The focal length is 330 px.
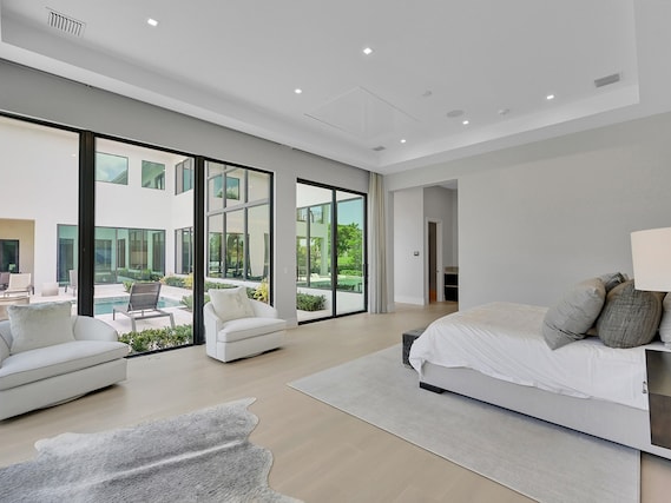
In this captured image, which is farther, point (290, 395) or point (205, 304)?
point (205, 304)

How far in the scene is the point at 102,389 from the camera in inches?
125

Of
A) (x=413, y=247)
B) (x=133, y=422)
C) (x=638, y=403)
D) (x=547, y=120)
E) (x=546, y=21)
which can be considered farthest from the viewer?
(x=413, y=247)

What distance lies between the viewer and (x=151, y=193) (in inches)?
180

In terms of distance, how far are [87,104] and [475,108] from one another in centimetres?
504

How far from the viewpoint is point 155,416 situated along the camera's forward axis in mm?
2656

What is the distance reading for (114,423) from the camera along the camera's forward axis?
8.38ft

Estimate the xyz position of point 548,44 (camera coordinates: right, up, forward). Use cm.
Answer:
(215, 209, 335)

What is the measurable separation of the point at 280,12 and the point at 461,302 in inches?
218

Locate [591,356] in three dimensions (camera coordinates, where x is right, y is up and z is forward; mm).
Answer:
(1750, -718, 2280)

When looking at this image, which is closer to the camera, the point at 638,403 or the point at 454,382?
the point at 638,403

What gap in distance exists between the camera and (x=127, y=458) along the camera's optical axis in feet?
6.77

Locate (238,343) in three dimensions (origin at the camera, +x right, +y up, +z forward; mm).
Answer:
(-1189, -1128, 4016)

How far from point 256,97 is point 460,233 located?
14.5 feet

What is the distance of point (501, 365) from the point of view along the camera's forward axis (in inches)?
104

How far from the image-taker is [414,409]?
110 inches

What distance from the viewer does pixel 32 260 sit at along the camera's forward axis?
12.0 feet

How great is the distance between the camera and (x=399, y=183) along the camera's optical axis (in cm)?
742

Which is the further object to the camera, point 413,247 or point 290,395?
point 413,247

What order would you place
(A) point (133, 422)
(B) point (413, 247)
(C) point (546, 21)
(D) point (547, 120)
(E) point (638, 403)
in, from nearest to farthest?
(E) point (638, 403)
(A) point (133, 422)
(C) point (546, 21)
(D) point (547, 120)
(B) point (413, 247)

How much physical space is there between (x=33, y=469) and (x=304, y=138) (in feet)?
16.6

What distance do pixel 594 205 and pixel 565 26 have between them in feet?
9.73

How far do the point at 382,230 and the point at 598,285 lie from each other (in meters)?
5.15
